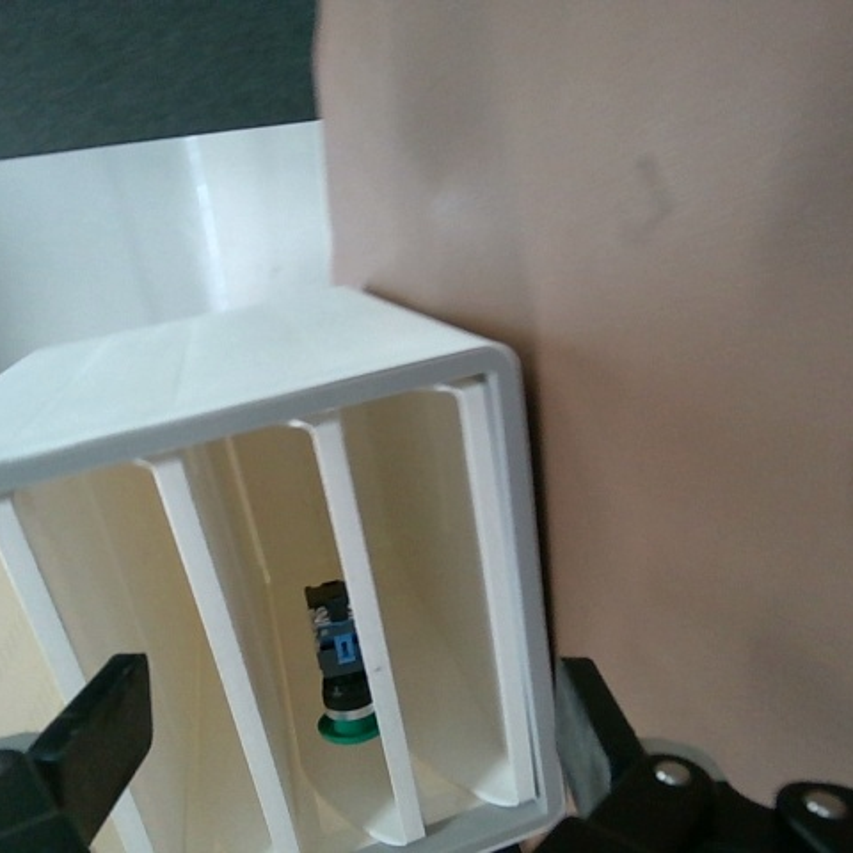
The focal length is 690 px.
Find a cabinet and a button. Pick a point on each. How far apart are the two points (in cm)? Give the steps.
Cabinet: pixel (249, 382), depth ≈ 30.7 cm
Button: pixel (340, 686), depth ≈ 35.3 cm
Offset in the image plane ≈ 15.7 cm
Depth offset = 35.3 − 30.7 = 4.6 cm
Straight-line distance = √(offset in the image plane² + depth offset²) = √(15.7² + 4.6²) = 16.4 cm
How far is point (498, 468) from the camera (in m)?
0.320
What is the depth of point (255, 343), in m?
0.406
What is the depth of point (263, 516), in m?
0.655
